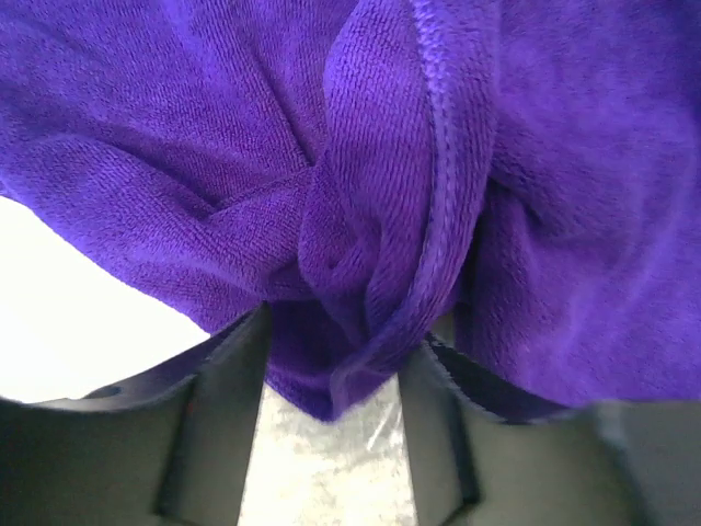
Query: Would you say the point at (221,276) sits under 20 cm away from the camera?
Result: Yep.
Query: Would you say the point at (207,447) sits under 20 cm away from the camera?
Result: Yep.
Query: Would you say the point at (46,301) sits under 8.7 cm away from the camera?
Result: Nope.
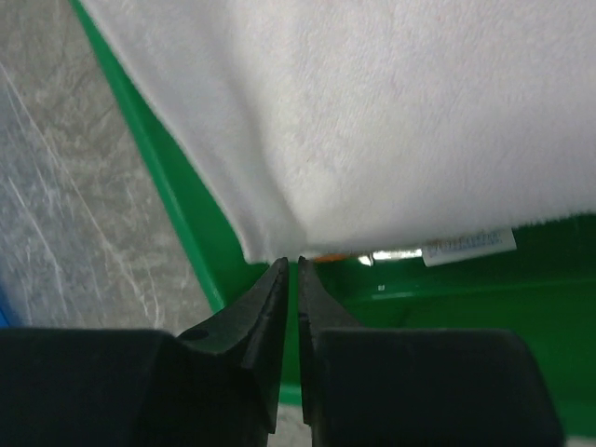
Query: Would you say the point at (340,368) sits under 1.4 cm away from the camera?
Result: Nope.
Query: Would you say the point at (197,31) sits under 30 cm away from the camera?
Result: Yep.
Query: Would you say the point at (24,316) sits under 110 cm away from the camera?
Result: Yep.
